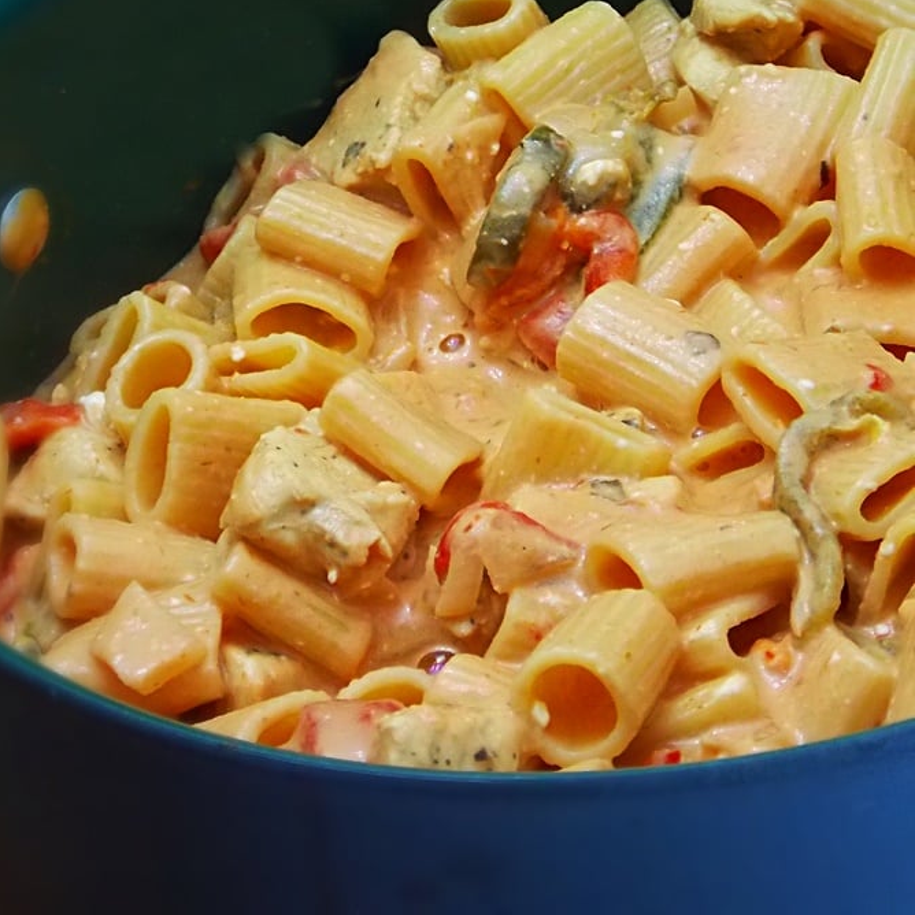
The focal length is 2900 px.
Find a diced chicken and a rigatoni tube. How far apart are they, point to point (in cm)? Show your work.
Diced chicken: pixel (318, 507), depth ≈ 51.3 cm
Rigatoni tube: pixel (596, 675), depth ≈ 47.1 cm
Offset in the image plane ≈ 5.2 cm
Depth offset = 51.3 - 47.1 = 4.2 cm
Distance = √(offset in the image plane² + depth offset²) = √(5.2² + 4.2²) = 6.7 cm
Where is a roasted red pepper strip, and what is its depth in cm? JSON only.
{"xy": [565, 251], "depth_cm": 56.3}
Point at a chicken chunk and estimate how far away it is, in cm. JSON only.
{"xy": [377, 114], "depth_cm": 59.4}
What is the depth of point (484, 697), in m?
0.481
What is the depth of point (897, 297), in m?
0.541
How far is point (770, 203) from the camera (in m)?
0.564
